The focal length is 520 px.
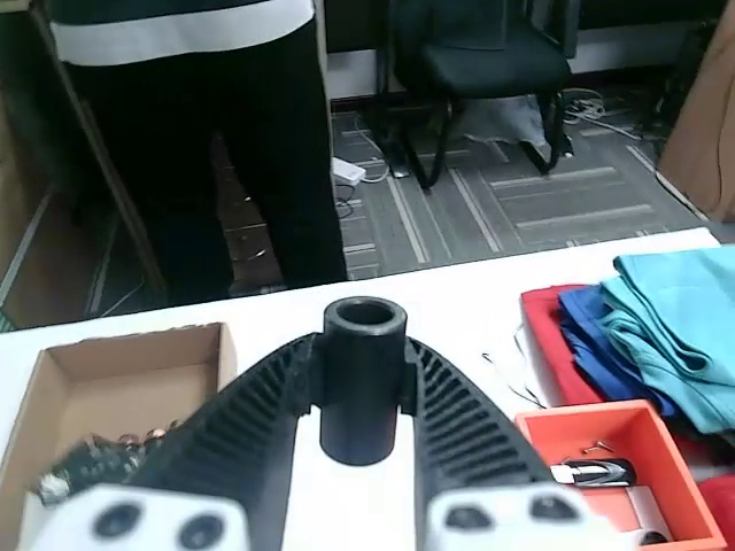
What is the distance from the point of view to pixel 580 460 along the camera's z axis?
1.258 ft

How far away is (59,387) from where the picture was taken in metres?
0.44

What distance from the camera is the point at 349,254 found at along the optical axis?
1.52 m

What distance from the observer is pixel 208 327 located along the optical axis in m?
0.44

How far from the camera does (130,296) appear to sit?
1.50m

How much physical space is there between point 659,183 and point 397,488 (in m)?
1.65

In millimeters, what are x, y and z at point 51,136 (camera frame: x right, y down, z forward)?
(-950, -406, 1507)

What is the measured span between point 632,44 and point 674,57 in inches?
8.56

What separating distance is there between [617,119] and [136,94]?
69.79 inches

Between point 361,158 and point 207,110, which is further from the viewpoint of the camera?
point 361,158

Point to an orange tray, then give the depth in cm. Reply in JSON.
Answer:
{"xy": [679, 458], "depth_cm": 34.8}

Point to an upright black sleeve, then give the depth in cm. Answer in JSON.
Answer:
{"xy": [364, 401], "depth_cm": 13.7}

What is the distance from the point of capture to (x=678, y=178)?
5.490 feet

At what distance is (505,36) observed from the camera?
1.63m

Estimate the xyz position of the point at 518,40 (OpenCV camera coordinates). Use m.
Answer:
(0.430, -0.721, 1.593)

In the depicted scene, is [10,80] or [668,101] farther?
[668,101]

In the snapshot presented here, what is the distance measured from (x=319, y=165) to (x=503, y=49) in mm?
950

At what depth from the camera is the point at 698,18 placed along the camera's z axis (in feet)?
6.29

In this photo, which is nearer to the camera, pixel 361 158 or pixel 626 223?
pixel 626 223
